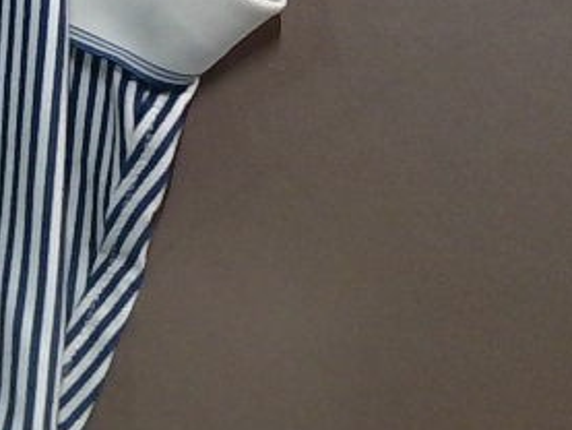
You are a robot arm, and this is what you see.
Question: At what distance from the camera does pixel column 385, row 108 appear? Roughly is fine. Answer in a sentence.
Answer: I'd say 291 millimeters.

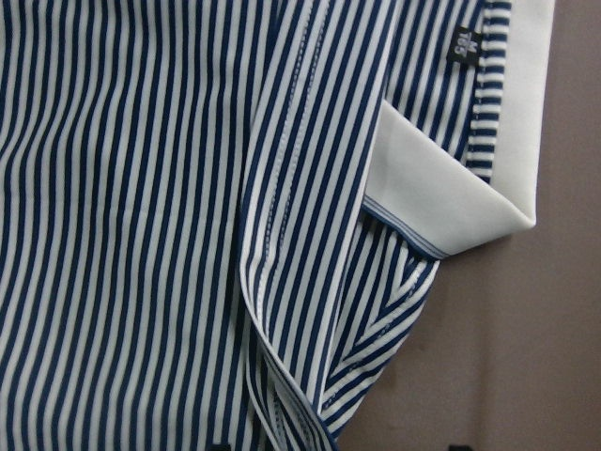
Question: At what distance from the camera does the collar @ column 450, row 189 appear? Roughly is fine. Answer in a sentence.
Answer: I'd say 177 millimeters.

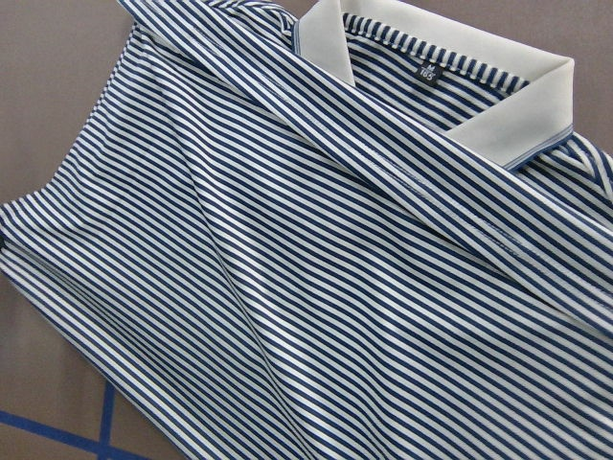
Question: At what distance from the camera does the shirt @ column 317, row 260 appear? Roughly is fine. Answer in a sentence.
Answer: I'd say 306 millimeters.

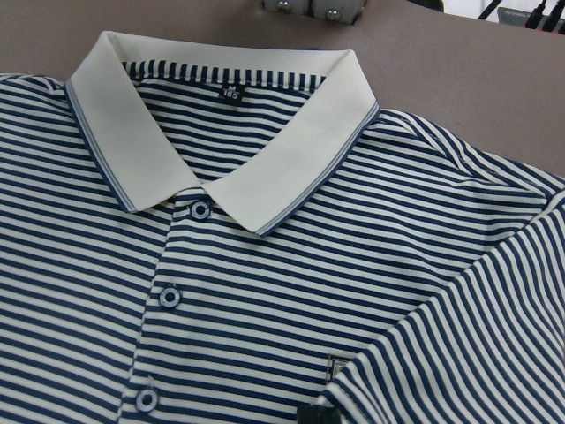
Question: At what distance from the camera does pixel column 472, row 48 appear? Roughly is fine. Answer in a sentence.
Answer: I'd say 272 millimeters.

